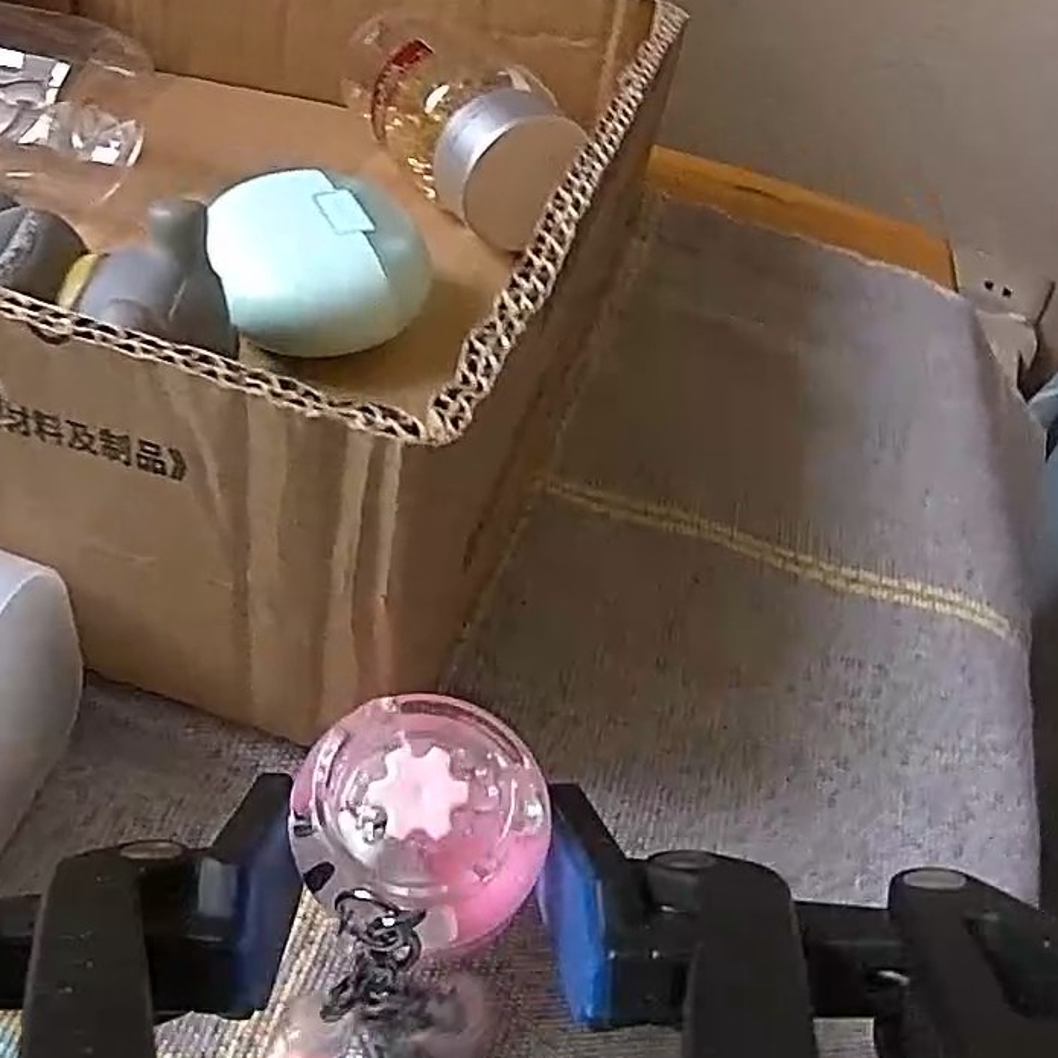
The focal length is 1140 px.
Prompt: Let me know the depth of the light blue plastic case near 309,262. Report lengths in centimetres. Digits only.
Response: 24.2

